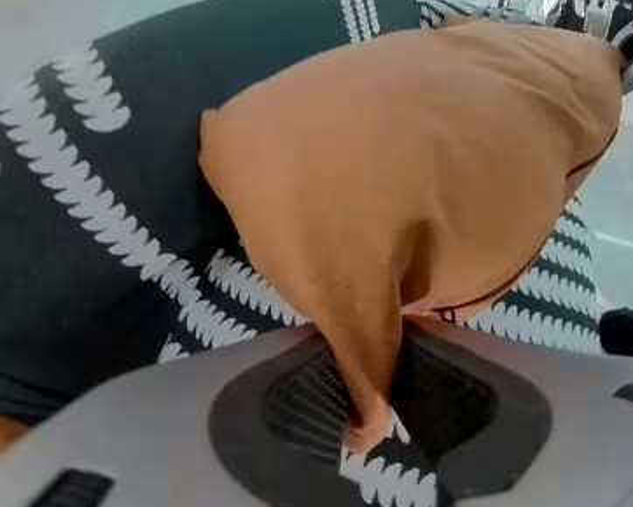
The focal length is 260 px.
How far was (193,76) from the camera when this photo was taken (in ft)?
0.852

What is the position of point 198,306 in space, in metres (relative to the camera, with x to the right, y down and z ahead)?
(-0.154, 0.073, 0.348)

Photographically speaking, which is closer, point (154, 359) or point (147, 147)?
point (147, 147)

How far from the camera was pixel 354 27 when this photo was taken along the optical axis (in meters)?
0.455

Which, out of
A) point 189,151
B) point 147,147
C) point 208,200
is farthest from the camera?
point 208,200

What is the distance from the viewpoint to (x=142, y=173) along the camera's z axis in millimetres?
254

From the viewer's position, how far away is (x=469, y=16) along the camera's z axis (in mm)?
655

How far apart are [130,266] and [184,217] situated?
82 mm

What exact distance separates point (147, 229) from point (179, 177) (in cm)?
6.8

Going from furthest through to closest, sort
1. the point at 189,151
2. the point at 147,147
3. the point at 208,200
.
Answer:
the point at 208,200 > the point at 189,151 > the point at 147,147

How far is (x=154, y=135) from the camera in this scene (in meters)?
0.251

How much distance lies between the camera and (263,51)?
31.9cm

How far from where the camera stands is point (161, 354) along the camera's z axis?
0.318 metres

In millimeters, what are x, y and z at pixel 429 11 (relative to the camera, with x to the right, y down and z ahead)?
(434, -985, 724)

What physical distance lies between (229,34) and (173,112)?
0.139 meters

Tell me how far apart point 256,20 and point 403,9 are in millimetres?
685

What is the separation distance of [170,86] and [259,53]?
0.492 ft

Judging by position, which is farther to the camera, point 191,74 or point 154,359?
point 154,359

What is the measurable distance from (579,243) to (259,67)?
57.7cm

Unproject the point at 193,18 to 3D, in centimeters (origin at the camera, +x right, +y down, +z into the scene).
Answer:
(-17.0, -27.6, 23.9)

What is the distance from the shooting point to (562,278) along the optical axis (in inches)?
10.86

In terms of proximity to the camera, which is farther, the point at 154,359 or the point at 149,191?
the point at 154,359

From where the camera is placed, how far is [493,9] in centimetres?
60.3
